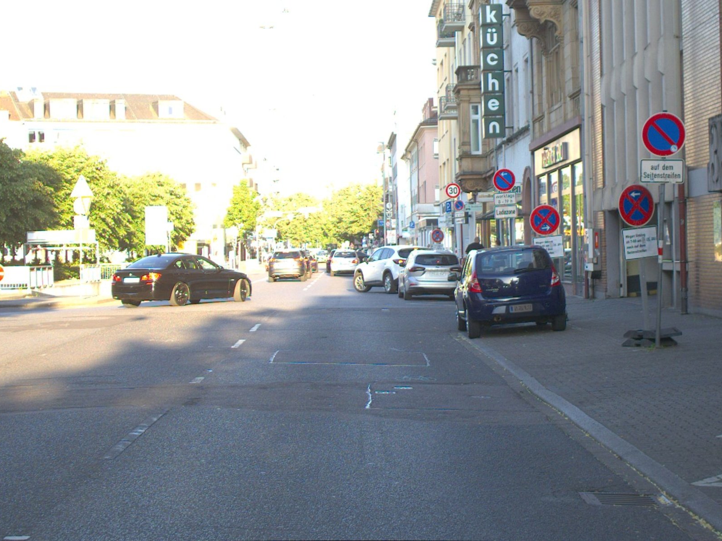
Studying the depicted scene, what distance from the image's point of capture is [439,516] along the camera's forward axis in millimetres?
9146

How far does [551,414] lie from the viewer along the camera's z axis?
15004 mm

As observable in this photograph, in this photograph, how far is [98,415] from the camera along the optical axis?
47.1 ft

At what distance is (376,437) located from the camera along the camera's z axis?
41.9 ft

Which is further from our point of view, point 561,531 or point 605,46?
point 605,46

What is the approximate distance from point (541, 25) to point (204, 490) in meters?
37.4

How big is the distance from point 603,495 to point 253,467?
8.07 feet

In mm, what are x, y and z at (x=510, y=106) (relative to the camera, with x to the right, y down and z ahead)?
(5316, -5808, 55030)

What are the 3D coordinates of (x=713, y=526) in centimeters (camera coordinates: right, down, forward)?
(202, 146, 888)

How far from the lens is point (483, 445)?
12.4 meters

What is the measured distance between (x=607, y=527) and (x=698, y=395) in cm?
677

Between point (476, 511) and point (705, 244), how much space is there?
19.2m

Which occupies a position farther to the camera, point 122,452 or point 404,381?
point 404,381

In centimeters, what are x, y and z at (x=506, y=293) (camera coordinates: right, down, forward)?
(243, 38, 2592)

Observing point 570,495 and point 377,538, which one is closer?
point 377,538

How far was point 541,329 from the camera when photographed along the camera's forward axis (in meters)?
27.6

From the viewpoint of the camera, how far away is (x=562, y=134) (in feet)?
147

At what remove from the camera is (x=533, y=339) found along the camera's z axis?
25.2m

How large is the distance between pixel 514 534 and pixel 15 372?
13.2 meters

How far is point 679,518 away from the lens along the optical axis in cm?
919

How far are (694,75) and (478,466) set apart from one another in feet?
58.7

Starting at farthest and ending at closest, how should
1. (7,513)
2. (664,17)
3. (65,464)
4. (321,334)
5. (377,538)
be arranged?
(664,17) → (321,334) → (65,464) → (7,513) → (377,538)

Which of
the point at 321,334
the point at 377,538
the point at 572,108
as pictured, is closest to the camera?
the point at 377,538
